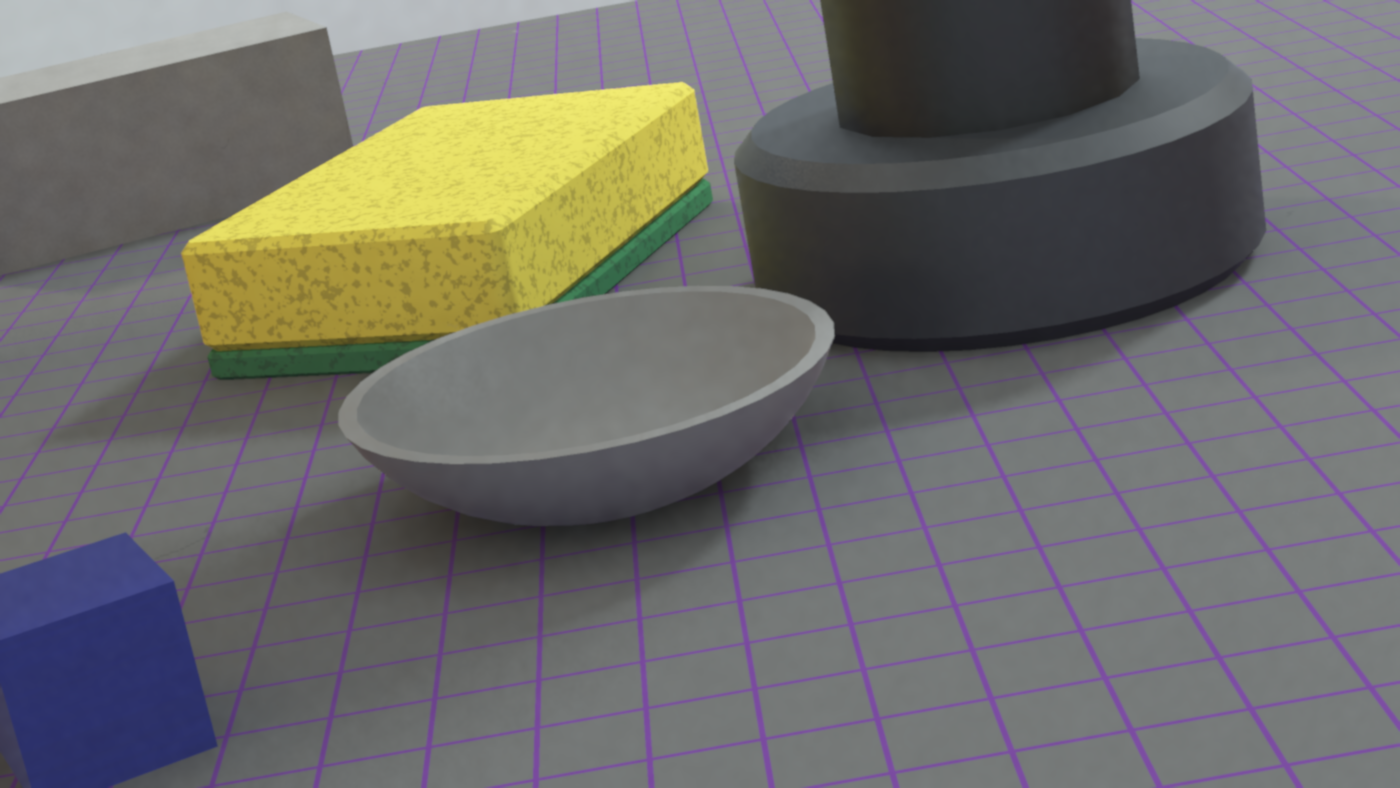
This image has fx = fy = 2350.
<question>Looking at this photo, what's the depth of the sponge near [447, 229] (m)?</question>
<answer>0.447</answer>
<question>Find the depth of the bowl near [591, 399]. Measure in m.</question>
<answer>0.408</answer>
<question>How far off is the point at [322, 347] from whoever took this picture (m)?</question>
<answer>0.467</answer>
